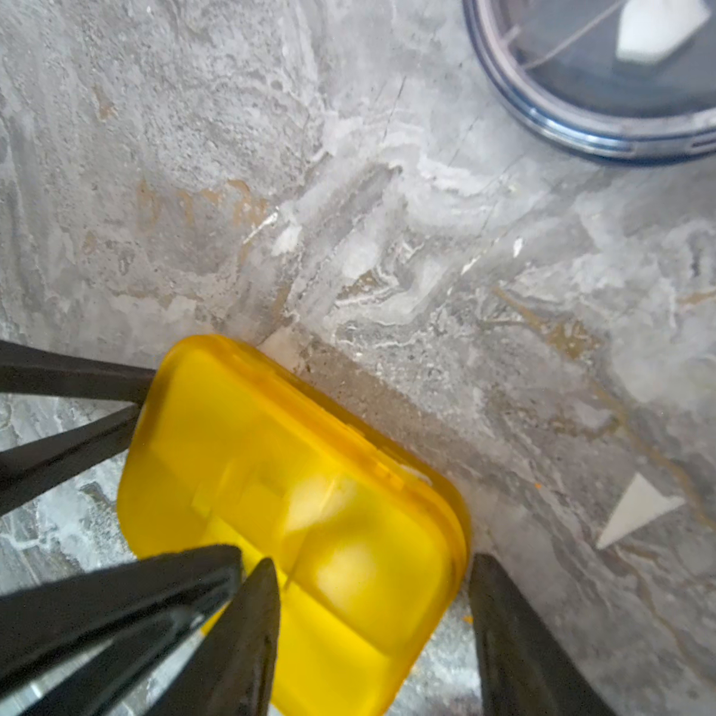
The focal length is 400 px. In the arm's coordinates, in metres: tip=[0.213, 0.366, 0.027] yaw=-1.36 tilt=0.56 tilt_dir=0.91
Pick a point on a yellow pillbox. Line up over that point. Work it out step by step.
Yellow pillbox: at (304, 496)
Spot straight below the gripper: (384, 581)
Offset right in the image ≈ -0.021 m
Offset up in the image ≈ 0.017 m
Image right, in the arm's axes = (cos(yaw), sin(yaw)) = (cos(-1.36), sin(-1.36)) = (0.209, -0.978)
Image up, in the arm's axes = (-sin(yaw), cos(yaw)) = (0.978, 0.209)
Move = offset right * image right + offset up * image up = -0.021 * (0.209, -0.978) + 0.017 * (0.978, 0.209) = (0.012, 0.024) m
Target = tip + move = (0.213, 0.366) + (0.012, 0.024) = (0.225, 0.390) m
Length of the move = sqrt(0.012^2 + 0.024^2) = 0.027 m
Already lined up (within 0.02 m)? 0.027 >= 0.02, so no
